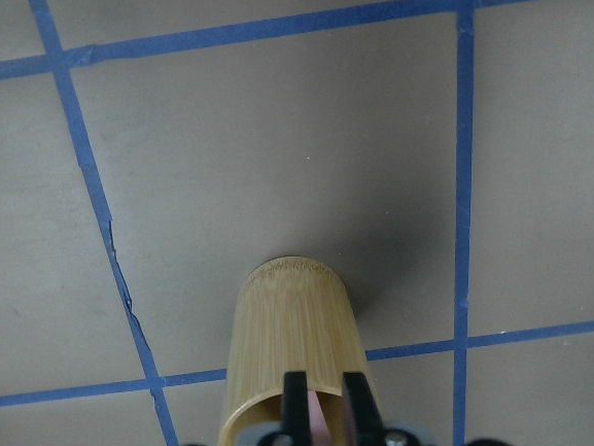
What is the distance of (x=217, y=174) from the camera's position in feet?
1.007

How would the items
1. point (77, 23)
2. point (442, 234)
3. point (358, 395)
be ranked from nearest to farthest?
point (358, 395)
point (77, 23)
point (442, 234)

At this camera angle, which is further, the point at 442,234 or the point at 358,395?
the point at 442,234

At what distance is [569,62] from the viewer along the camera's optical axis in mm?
290

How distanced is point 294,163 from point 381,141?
0.056 m

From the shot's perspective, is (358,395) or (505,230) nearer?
(358,395)

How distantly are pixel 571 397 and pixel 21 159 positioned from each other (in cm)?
44.7

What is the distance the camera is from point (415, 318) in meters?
0.355

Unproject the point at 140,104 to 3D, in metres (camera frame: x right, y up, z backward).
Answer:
(-0.094, 0.071, -0.288)

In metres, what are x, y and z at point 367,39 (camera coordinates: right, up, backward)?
(0.040, 0.106, -0.280)

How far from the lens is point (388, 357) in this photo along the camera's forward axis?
368 mm

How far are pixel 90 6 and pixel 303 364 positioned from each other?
226 millimetres

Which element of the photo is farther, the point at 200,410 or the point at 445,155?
the point at 200,410

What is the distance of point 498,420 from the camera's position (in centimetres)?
39.8

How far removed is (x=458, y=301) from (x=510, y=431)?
143 mm

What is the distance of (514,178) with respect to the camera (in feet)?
1.038

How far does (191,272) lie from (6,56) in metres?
0.172

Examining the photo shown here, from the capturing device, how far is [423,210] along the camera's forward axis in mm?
322

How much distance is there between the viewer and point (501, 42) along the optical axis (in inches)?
11.17

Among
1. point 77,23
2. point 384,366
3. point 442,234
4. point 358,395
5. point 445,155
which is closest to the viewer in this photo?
point 358,395

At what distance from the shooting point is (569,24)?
281 mm

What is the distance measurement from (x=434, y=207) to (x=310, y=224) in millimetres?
84

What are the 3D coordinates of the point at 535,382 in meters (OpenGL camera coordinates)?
(0.191, -0.128, -0.384)
